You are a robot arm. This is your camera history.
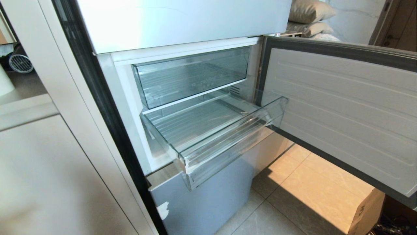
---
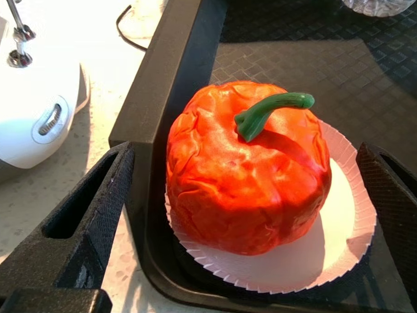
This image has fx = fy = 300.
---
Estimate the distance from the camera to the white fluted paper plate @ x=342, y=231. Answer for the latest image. 14.8 centimeters.
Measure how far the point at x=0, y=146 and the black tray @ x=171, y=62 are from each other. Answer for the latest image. 10.2 centimeters.
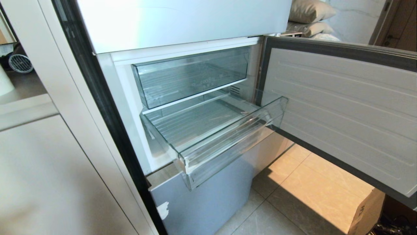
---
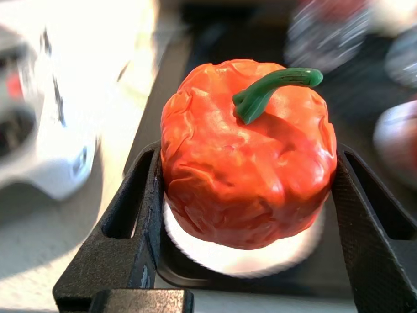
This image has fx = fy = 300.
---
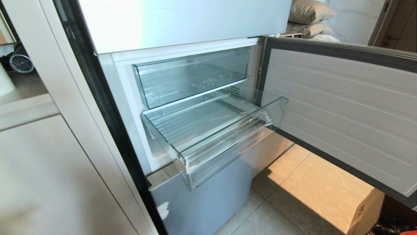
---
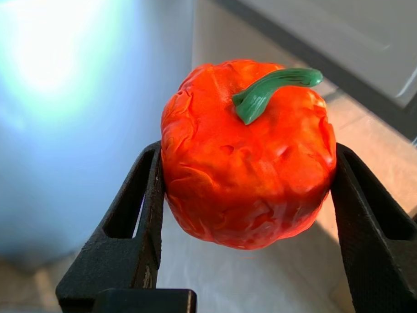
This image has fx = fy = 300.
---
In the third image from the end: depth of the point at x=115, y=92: 32.7 centimeters.
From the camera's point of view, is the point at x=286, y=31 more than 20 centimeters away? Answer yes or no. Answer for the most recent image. Yes.
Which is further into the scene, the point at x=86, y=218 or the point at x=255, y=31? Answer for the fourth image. The point at x=255, y=31.
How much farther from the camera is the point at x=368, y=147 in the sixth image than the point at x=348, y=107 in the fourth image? 107.9 centimeters.
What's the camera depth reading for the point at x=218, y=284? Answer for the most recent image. 94.2 centimeters.
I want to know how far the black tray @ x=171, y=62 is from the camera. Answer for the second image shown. 18.6 centimeters.
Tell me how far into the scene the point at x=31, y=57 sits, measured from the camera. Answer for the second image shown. 15.9 centimeters.
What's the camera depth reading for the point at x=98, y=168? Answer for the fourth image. 27.1 centimeters.
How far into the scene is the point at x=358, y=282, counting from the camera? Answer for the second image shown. 14.2 centimeters.
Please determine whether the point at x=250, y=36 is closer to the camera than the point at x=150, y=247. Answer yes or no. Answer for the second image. No.
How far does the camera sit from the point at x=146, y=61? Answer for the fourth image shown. 35.5 centimeters.
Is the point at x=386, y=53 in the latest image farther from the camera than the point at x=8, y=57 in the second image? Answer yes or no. Yes.
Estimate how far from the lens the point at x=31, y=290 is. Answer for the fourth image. 21.1 centimeters.
